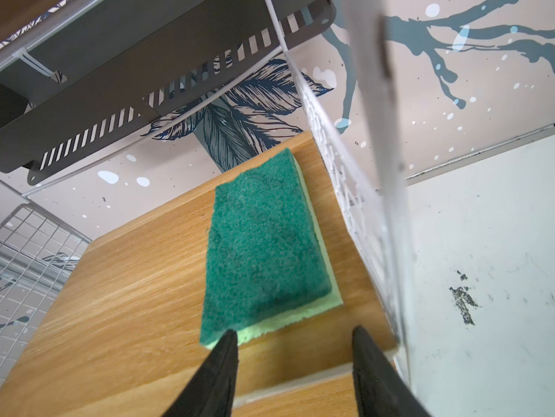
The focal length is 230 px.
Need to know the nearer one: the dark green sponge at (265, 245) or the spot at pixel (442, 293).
dark green sponge at (265, 245)

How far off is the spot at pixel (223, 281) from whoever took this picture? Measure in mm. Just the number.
129

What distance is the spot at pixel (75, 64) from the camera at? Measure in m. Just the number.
0.311

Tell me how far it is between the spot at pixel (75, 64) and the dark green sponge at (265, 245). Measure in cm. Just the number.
35.9

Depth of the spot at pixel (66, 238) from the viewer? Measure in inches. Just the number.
23.5

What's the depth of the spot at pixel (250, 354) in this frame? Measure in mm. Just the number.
118

